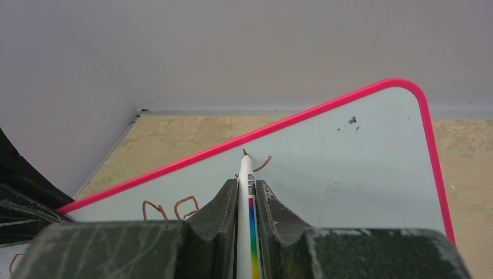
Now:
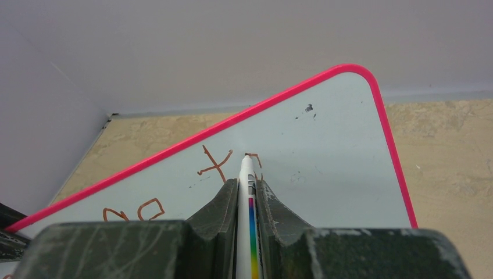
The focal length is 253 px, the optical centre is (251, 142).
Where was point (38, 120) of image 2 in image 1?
[75, 111]
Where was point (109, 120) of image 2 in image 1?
[138, 115]
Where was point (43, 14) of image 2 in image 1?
[89, 12]
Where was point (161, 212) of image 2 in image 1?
[196, 212]
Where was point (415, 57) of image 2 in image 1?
[456, 72]
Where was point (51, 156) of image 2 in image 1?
[83, 145]
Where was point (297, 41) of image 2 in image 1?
[331, 49]
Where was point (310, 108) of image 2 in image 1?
[354, 120]
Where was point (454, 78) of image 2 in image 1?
out of view
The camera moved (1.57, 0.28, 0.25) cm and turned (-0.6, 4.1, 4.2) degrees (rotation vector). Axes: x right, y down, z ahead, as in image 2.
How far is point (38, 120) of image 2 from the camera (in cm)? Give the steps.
Match in image 1: (75, 111)
Lens distortion: small
With the camera's turn undone = (75, 111) rotated by (0.6, -4.1, -4.2) degrees = (44, 121)
Disparity in x = 44 - 38 = 6 px, too small to triangulate
Depth ≈ 67.8 cm
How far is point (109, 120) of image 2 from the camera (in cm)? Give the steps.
Match in image 1: (138, 115)
Lens distortion: small
With the camera's turn undone = (138, 115) rotated by (0.6, -4.1, -4.2) degrees = (114, 121)
Disparity in x = 114 - 109 = 5 px, too small to triangulate
Depth ≈ 83.5 cm
